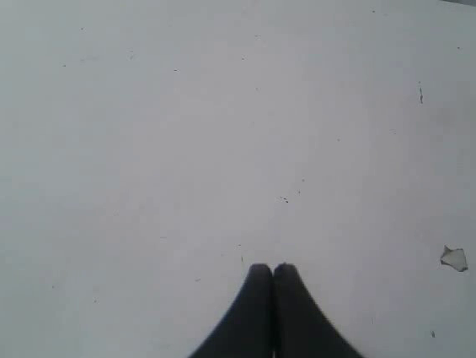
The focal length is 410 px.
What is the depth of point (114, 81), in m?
0.416
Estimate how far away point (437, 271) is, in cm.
31.0
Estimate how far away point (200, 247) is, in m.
0.304
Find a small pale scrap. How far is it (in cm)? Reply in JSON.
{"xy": [452, 259], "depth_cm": 31.8}
